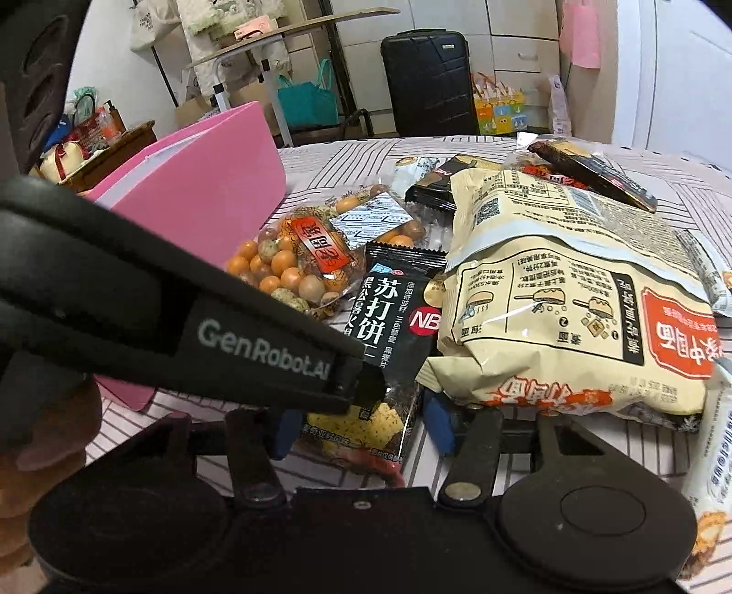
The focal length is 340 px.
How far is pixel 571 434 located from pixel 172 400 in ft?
0.723

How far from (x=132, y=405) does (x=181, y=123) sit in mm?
1874

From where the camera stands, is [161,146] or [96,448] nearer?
[96,448]

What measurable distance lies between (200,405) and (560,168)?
0.325 metres

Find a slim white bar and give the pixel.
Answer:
(709, 457)

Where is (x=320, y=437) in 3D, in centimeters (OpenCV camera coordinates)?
(-1.7, 5.1, 13.6)

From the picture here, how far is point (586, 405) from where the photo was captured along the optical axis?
0.338 feet

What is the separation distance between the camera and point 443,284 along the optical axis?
166 mm

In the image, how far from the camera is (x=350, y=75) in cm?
135.6

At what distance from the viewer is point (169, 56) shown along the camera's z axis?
1236 millimetres

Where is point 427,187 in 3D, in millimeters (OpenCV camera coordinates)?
(48, -95, 234)

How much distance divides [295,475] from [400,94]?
1.510 metres

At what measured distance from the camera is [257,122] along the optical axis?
0.942 ft

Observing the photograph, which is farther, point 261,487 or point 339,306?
point 339,306

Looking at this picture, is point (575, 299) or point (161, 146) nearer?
point (575, 299)

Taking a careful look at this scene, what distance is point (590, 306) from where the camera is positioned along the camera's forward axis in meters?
0.106

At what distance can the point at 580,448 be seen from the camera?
7.1 centimetres

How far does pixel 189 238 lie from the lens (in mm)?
228
